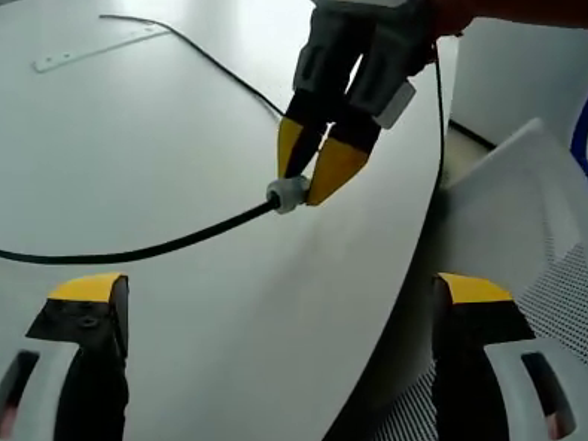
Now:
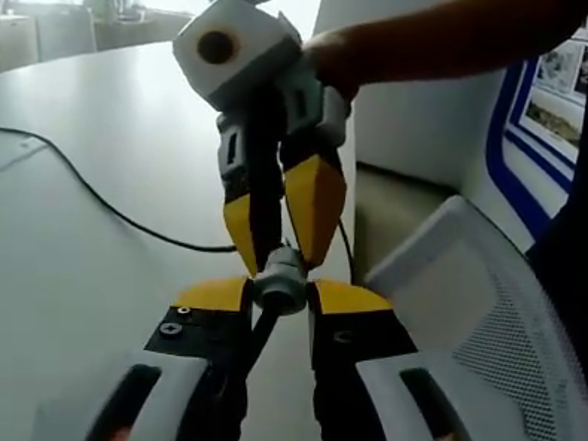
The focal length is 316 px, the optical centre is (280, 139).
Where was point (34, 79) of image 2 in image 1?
out of view
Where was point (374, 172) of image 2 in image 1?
[464, 133]
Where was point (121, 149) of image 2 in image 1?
[241, 42]
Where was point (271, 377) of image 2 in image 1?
[352, 235]
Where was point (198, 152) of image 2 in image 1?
hidden
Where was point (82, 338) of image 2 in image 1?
[187, 171]
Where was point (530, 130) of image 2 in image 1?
out of view
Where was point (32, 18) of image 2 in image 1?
out of view
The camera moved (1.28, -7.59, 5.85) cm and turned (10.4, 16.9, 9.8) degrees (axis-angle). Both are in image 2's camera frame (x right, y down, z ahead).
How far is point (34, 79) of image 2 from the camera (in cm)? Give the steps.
Same point in image 1: out of view, so can't triangulate
Estimated depth ≈ 78.2 cm
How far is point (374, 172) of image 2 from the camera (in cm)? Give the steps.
Same point in image 1: (464, 133)
Lens distortion: too large to triangulate
Estimated depth ≈ 262.4 cm
